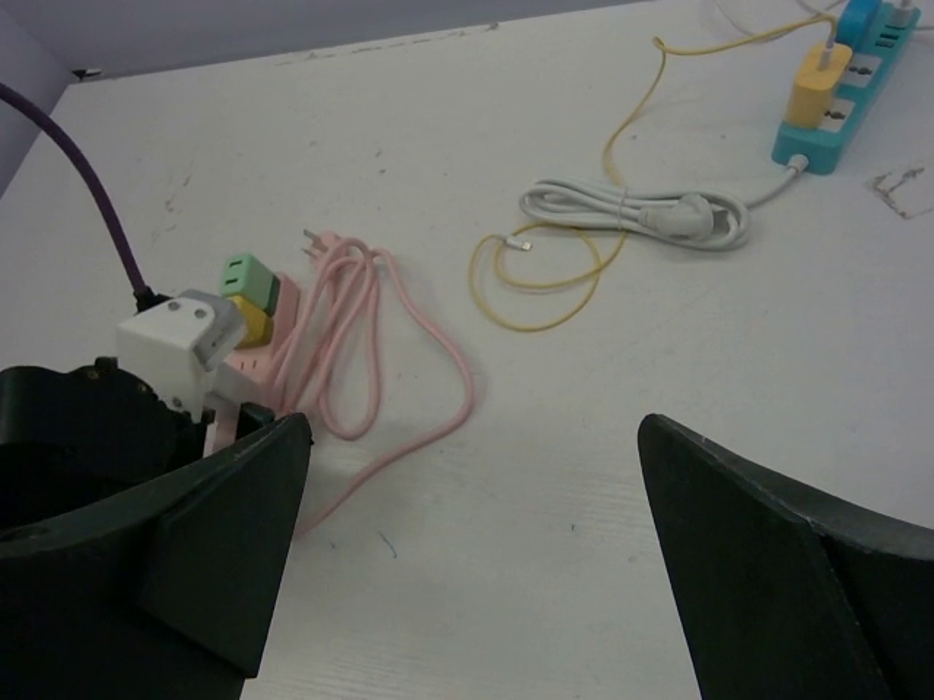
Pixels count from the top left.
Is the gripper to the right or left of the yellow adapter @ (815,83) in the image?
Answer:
left
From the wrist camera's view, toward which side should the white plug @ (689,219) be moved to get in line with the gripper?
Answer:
left
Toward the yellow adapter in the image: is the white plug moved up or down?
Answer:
up
